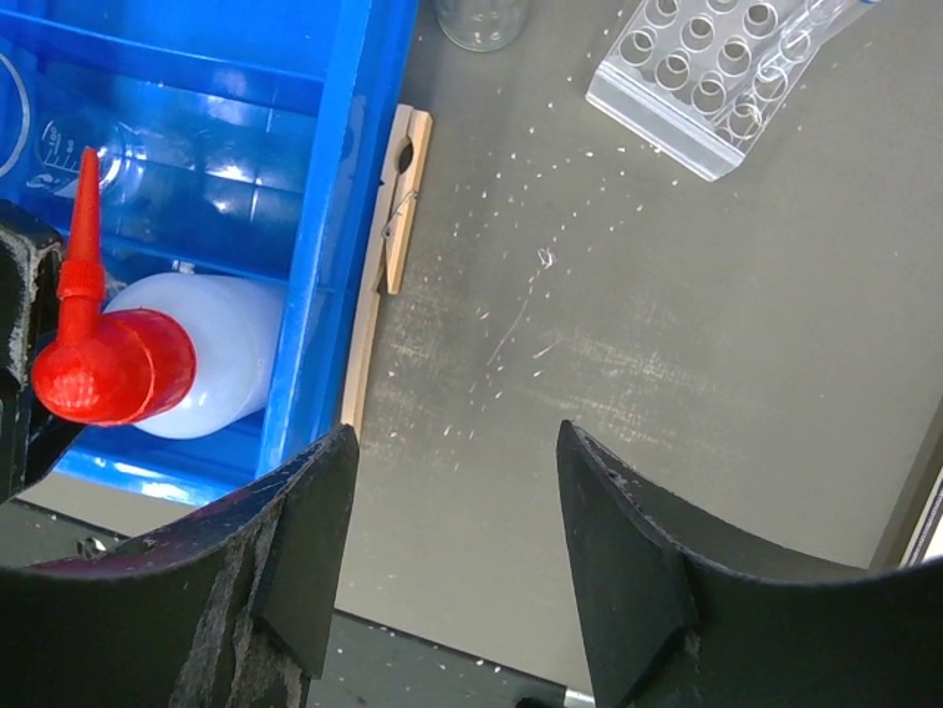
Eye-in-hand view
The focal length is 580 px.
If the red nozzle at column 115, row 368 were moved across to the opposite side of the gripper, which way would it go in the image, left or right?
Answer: right
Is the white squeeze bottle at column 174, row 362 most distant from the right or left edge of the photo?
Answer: right
